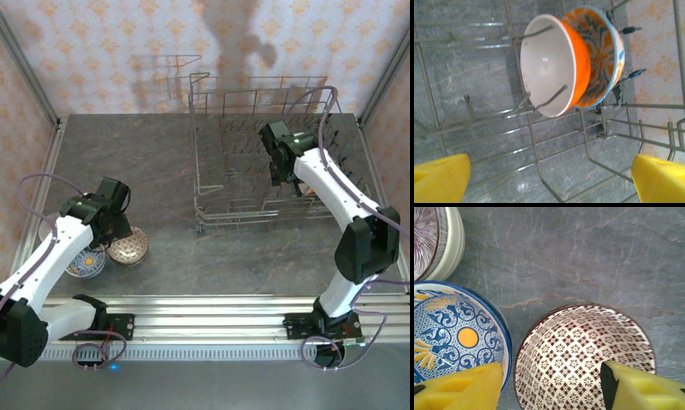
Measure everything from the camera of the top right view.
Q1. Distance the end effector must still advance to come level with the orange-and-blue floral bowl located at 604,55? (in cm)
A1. approximately 15.7cm

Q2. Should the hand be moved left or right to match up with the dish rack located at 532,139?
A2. left

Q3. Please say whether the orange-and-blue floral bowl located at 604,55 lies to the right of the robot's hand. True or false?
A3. true

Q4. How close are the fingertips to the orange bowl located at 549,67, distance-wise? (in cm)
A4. approximately 16.3cm

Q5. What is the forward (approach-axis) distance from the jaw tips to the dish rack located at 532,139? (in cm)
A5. approximately 12.3cm

